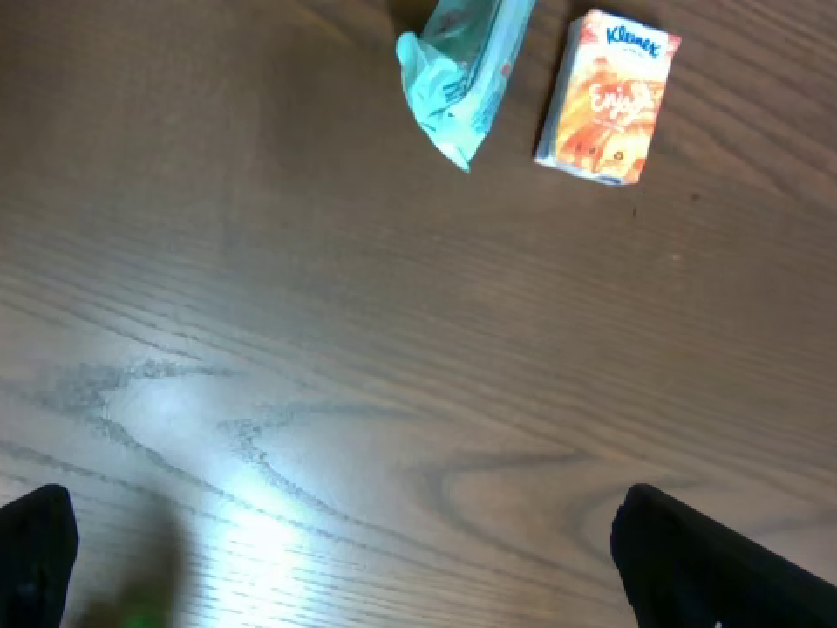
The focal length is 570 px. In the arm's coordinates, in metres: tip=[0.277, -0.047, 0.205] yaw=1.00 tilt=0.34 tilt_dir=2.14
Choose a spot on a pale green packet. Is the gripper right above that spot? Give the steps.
Pale green packet: at (455, 60)
Going straight down, the gripper lands at: (283, 319)
Offset right in the image ≈ 0.080 m
Offset up in the image ≈ 0.129 m
Image right, in the arm's axes = (cos(yaw), sin(yaw)) = (cos(1.00), sin(1.00)) = (0.540, 0.841)
Image up, in the arm's axes = (-sin(yaw), cos(yaw)) = (-0.841, 0.540)
Move = offset right × image right + offset up × image up = 0.080 × (0.540, 0.841) + 0.129 × (-0.841, 0.540) = (-0.065, 0.137) m
New position = tip + move = (0.277, -0.047) + (-0.065, 0.137) = (0.212, 0.090) m
Distance to move = √((-0.065)² + 0.137²) = 0.152 m
Lined up (within 0.02 m)? 0.152 ≥ 0.02, so no
